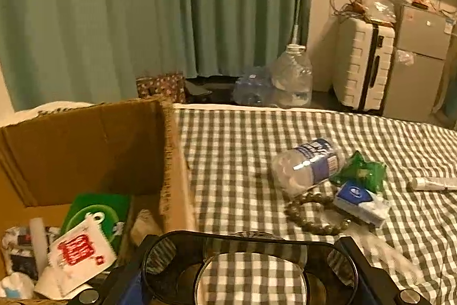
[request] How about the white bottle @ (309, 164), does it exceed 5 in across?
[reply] No
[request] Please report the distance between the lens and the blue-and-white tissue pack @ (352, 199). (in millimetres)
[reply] Roughly 345 mm.
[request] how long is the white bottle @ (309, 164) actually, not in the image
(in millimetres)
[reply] Maybe 98 mm.
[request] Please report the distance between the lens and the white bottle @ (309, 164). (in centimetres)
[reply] 36.5 cm from the camera.
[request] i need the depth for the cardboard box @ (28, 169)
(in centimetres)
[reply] 29.8 cm, roughly.
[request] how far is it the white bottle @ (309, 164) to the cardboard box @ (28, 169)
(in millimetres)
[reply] Somewhere around 382 mm.
